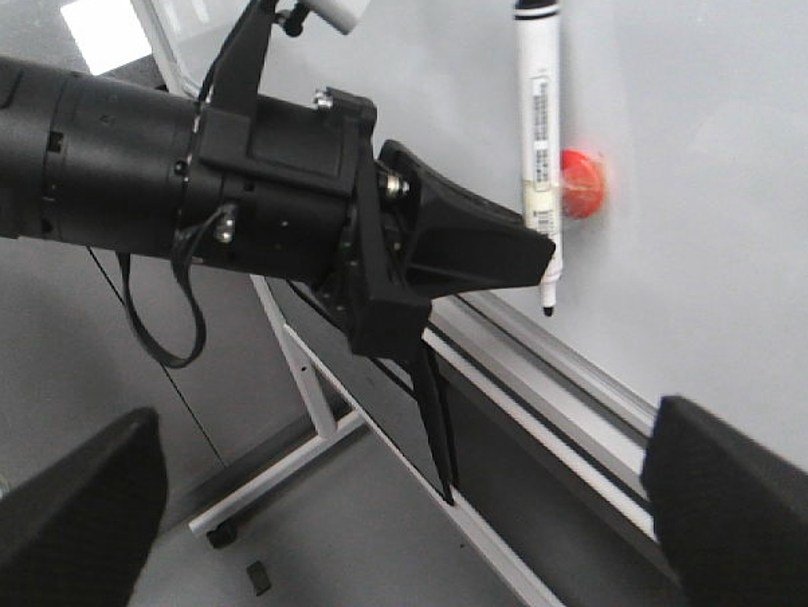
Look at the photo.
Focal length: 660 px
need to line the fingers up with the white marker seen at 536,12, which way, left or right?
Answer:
right
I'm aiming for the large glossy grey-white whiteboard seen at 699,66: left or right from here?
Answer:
right
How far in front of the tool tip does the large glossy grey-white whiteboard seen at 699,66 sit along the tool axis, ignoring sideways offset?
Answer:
118 mm
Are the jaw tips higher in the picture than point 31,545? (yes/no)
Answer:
yes
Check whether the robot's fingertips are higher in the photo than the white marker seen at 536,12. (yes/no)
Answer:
no
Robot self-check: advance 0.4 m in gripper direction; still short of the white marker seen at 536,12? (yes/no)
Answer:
no
